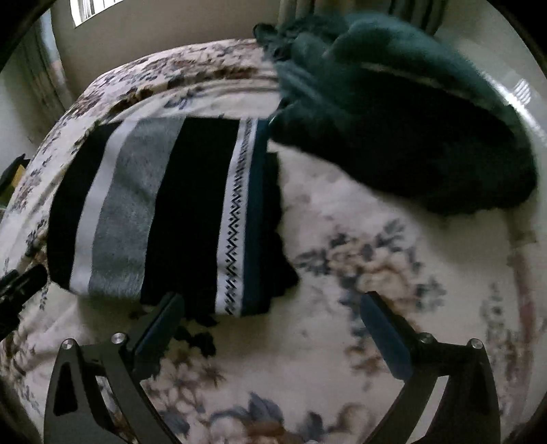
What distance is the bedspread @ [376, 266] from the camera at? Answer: roughly 10.7 inches
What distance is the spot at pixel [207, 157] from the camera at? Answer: roughly 10.6 inches
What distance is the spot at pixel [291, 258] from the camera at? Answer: roughly 10.7 inches
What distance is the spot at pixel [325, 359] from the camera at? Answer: roughly 8.7 inches
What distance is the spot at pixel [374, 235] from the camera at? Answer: roughly 11.3 inches
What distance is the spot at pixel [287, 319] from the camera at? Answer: roughly 9.5 inches
